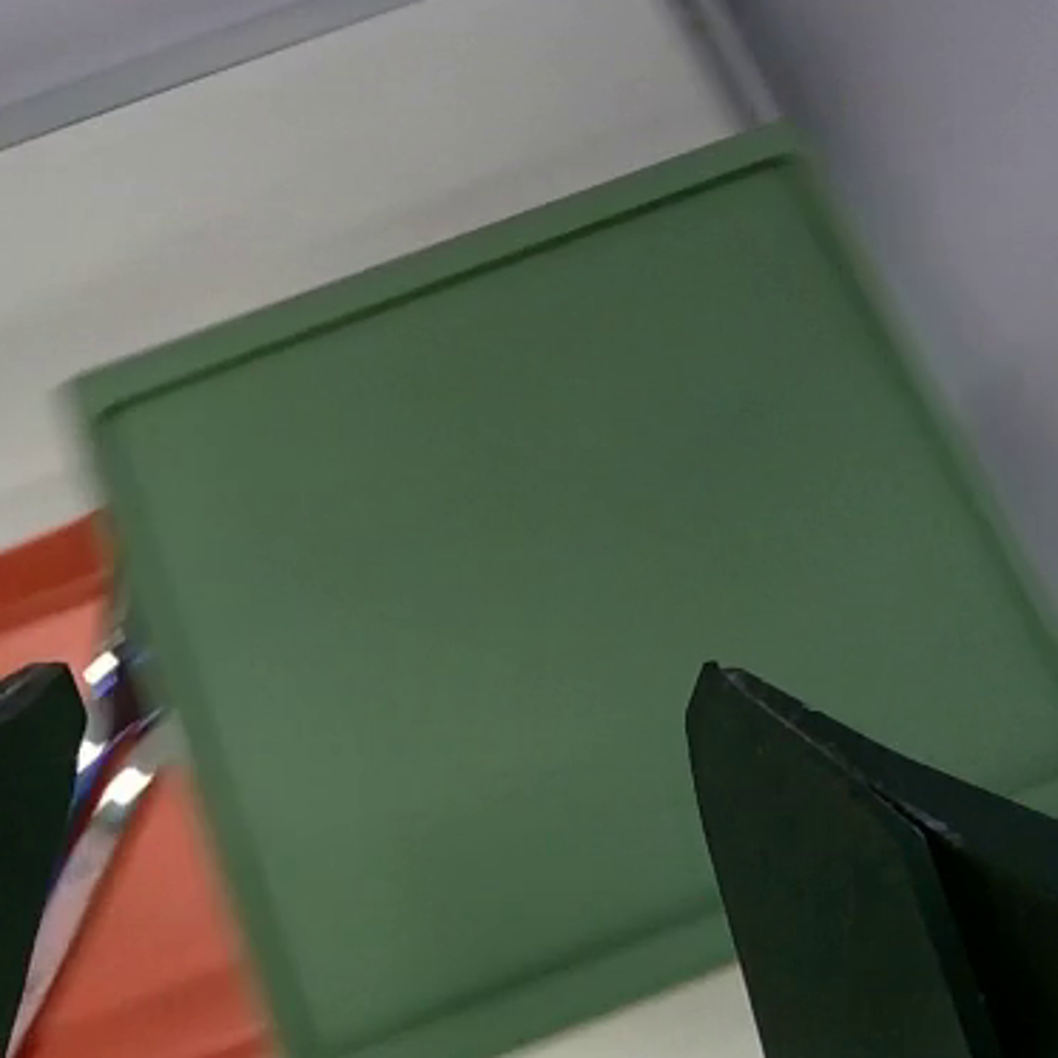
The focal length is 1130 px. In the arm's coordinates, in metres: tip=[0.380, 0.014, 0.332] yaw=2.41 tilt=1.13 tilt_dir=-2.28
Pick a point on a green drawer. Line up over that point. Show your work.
Green drawer: at (453, 507)
Spot straight below the gripper: (407, 756)
Gap right in the image ≈ 0.012 m
Gap up in the image ≈ 0.059 m
Image right, in the arm's axes = (cos(yaw), sin(yaw)) = (cos(2.41), sin(2.41)) = (-0.744, 0.668)
Image up, in the arm's axes = (-sin(yaw), cos(yaw)) = (-0.668, -0.744)
Move = gap right × image right + gap up × image up = 0.012 × (-0.744, 0.668) + 0.059 × (-0.668, -0.744) = (-0.048, -0.036) m
Goal = tip + move = (0.380, 0.014) + (-0.048, -0.036) = (0.332, -0.022) m
Distance to move = √((-0.048)² + (-0.036)²) = 0.060 m
Already lined up (within 0.02 m)? 0.060 ≥ 0.02, so no
